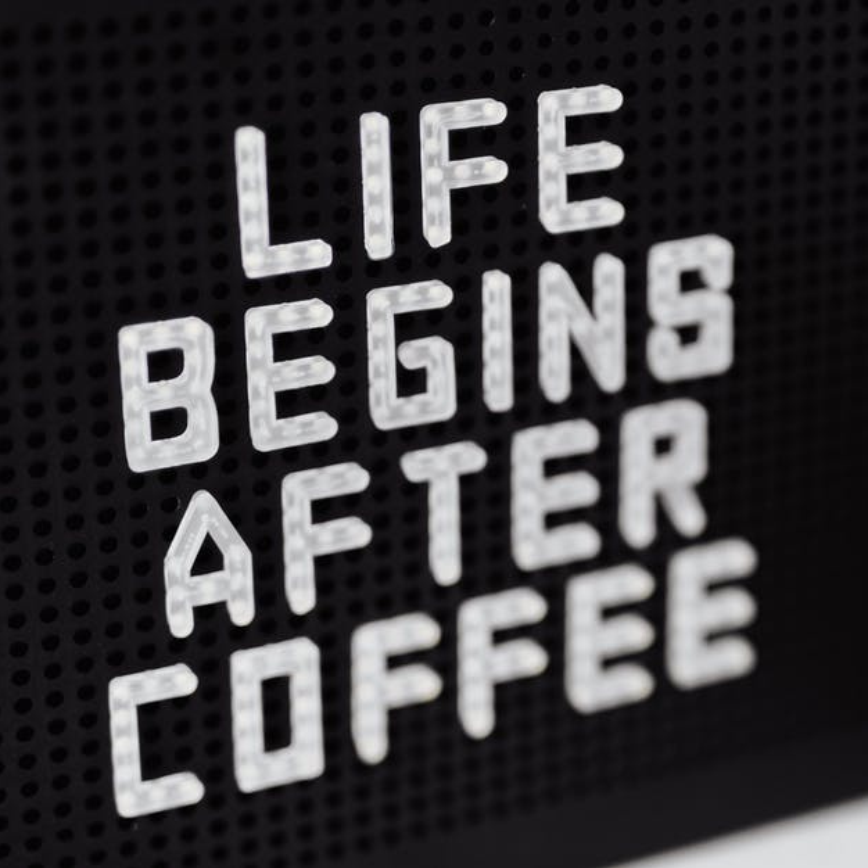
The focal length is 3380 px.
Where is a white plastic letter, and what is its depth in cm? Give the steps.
Location: (300, 706)
Edge pixels: (273, 786), (280, 642)
Span in pixels = √((280 - 273)² + (786 - 642)²) = 144 px
Actual span ≈ 2.9 cm
Distance = focal length × actual span / span in pixels = 3380 × 2.9 / 144 = 68.1 cm
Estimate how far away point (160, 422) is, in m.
0.645
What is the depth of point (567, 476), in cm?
69.0
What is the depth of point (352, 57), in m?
0.633
